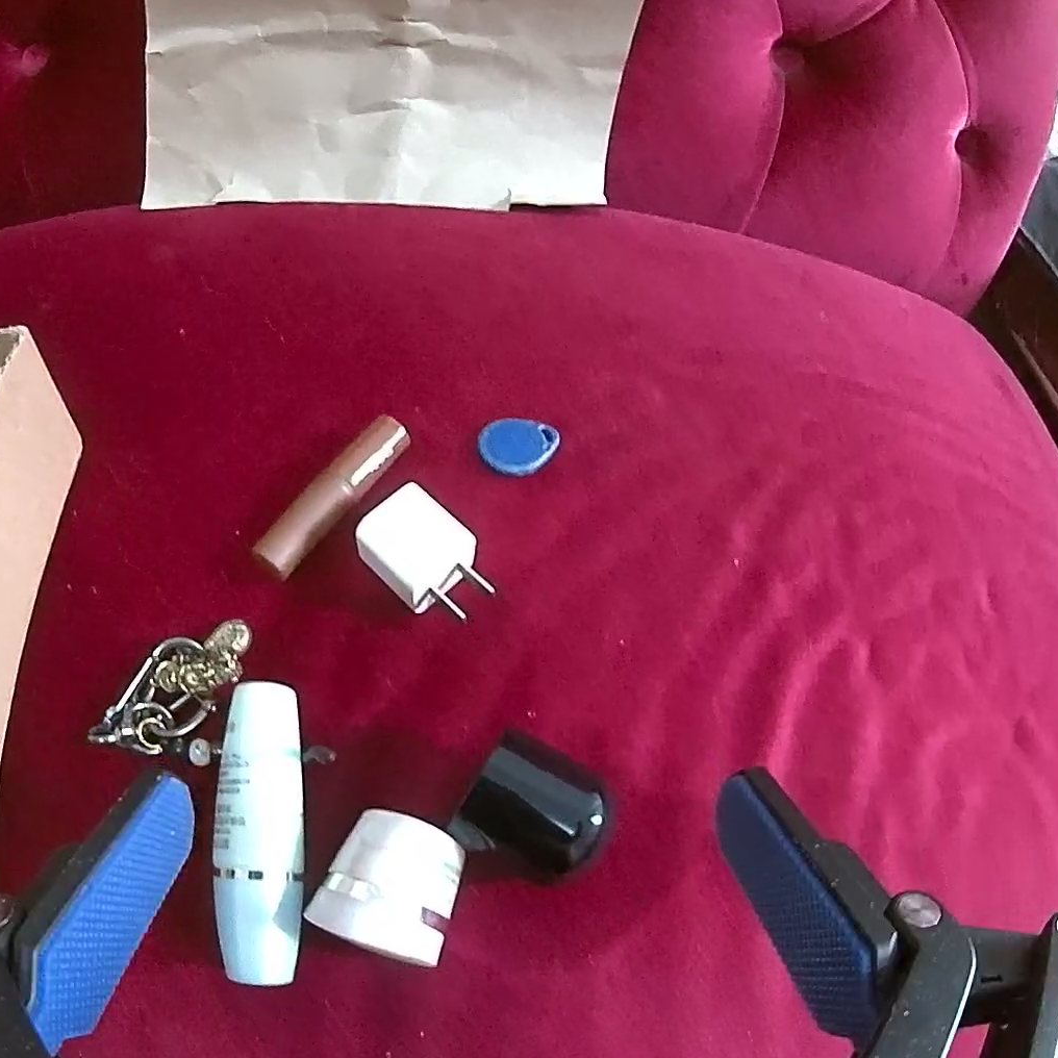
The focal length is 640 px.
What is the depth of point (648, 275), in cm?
32.5
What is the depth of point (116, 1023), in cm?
14.5
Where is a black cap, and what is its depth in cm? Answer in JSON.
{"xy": [537, 799], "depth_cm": 16.3}
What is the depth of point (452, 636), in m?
0.217
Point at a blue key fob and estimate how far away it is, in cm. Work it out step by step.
Location: (519, 446)
Edge pixels: (477, 443), (555, 452)
Size in the image = √((555 − 477)² + (452 − 443)²) = 79 px
True size ≈ 3.1 cm
Depth = focal length × true size / size in the image = 640 × 3.1 / 79 = 25.1 cm
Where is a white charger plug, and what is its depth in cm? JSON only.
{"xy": [420, 550], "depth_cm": 20.5}
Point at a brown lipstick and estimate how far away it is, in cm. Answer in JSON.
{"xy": [329, 497], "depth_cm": 22.2}
